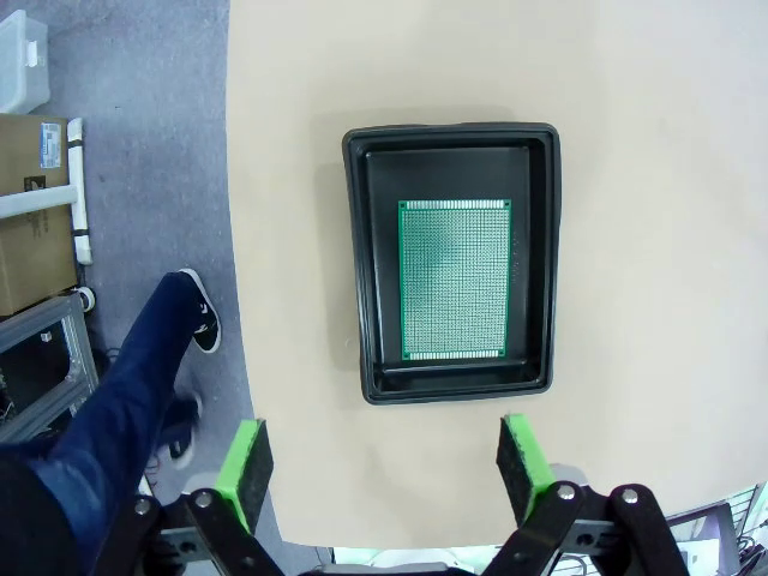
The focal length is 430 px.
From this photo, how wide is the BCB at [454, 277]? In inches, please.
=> 3.1 in
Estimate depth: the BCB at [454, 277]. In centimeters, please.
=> 30.9 cm
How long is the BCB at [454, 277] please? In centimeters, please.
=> 11.9 cm
